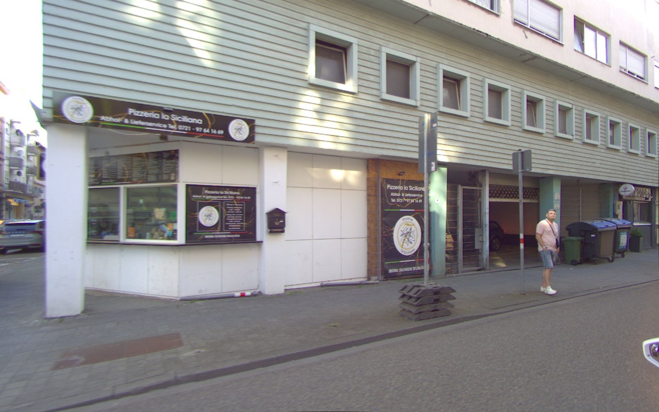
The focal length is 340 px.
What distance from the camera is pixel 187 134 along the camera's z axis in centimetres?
635

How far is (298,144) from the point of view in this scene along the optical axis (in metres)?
7.38

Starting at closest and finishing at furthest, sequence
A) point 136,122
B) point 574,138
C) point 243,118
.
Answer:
point 136,122 < point 243,118 < point 574,138

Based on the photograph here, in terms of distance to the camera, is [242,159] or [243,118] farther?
[242,159]

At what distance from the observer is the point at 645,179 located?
15.8 metres

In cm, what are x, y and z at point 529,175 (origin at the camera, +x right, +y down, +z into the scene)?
(727, -117, 1245)

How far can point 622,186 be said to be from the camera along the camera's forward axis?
1419cm

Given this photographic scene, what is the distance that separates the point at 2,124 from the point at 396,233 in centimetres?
5051

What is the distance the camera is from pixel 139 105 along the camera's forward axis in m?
5.50

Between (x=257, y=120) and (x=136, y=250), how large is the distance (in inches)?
137

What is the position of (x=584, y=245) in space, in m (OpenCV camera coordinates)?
(8.89, 1.26, 11.90)

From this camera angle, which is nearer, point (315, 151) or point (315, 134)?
point (315, 134)

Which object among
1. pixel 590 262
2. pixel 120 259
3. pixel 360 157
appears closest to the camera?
pixel 120 259

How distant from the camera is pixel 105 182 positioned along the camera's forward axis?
708 centimetres

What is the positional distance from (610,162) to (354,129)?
12551 mm

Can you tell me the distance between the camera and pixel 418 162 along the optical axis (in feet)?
17.8

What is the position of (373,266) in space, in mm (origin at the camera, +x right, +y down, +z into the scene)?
(1057, 1420, 8591)

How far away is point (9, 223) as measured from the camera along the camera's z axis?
14937mm

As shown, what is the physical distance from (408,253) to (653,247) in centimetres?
1363

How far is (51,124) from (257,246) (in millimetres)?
3945

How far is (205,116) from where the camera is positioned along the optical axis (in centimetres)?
612

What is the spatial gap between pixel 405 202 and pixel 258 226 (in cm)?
398

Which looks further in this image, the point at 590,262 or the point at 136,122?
the point at 590,262
